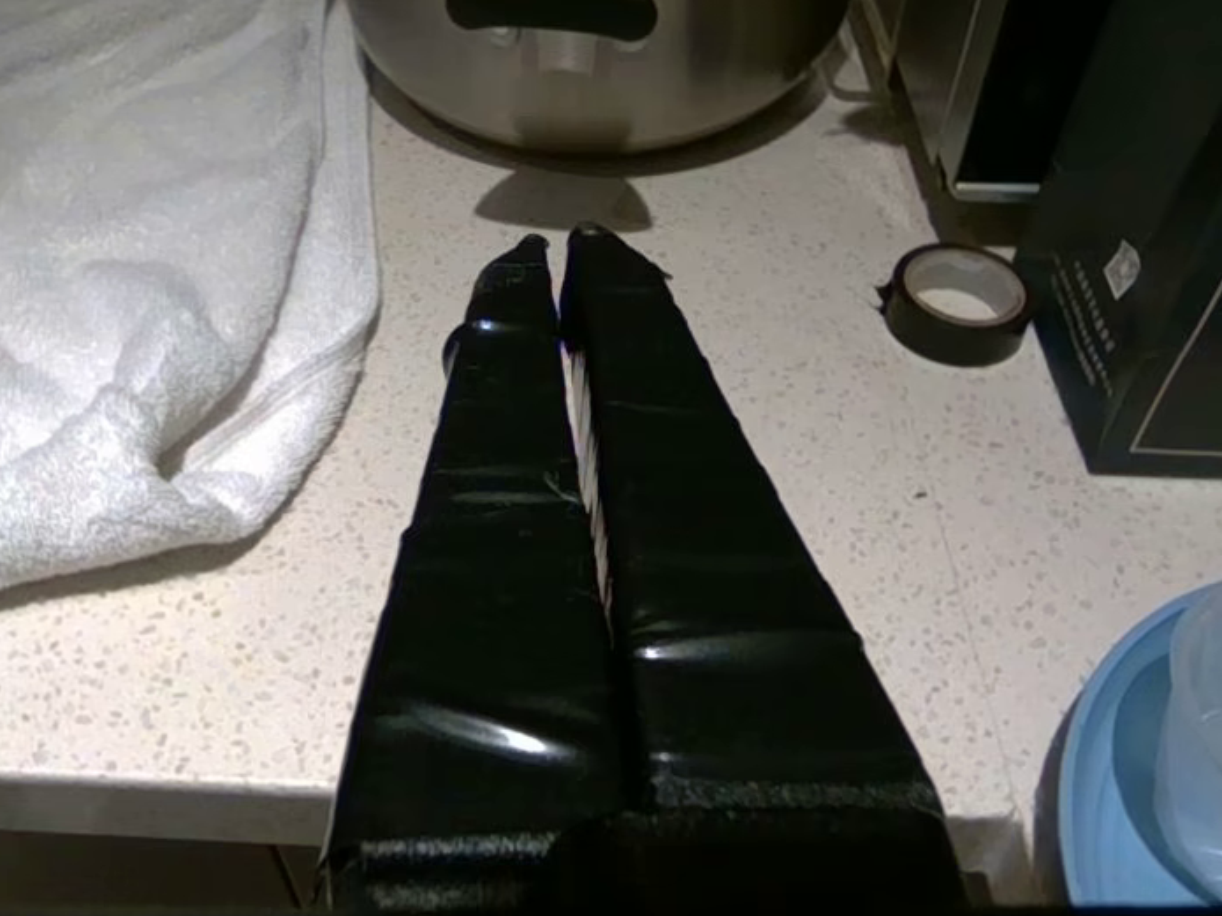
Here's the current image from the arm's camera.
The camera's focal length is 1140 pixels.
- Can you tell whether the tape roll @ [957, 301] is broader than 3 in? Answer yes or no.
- No
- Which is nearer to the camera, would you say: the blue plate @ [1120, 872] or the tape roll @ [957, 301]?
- The blue plate
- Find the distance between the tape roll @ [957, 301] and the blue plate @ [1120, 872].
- 0.22 m
